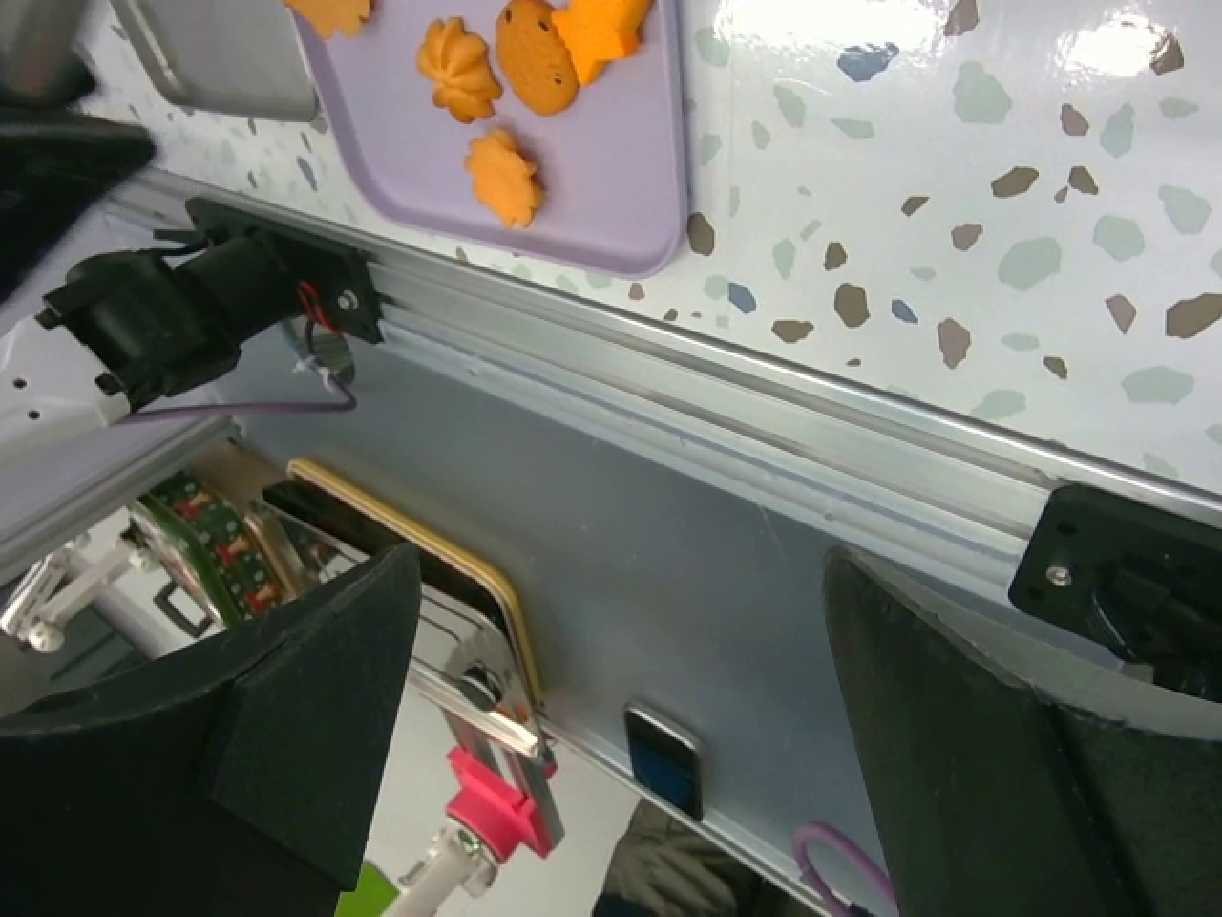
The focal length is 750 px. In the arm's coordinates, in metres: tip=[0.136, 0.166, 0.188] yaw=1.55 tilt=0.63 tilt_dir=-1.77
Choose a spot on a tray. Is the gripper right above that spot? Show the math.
Tray: pixel (608, 153)
Where the gripper would land: (937, 217)
Error right in the image ≈ -0.138 m
Error up in the image ≈ -0.008 m, after correcting for the viewing angle (in raw pixels, the point is above the landing spot)
Image right, in the arm's axes = (cos(yaw), sin(yaw)) = (cos(1.55), sin(1.55)) = (0.021, 1.000)
Image up, in the arm's axes = (-sin(yaw), cos(yaw)) = (-1.000, 0.021)
Move = error right · image right + error up · image up = -0.138 · (0.021, 1.000) + (-0.008) · (-1.000, 0.021) = (0.005, -0.138) m
Target = tip + move = (0.136, 0.166) + (0.005, -0.138) = (0.141, 0.028) m
Length of the move = √(0.005² + (-0.138)²) = 0.138 m
Lined up (within 0.02 m)? 0.138 ≥ 0.02, so no
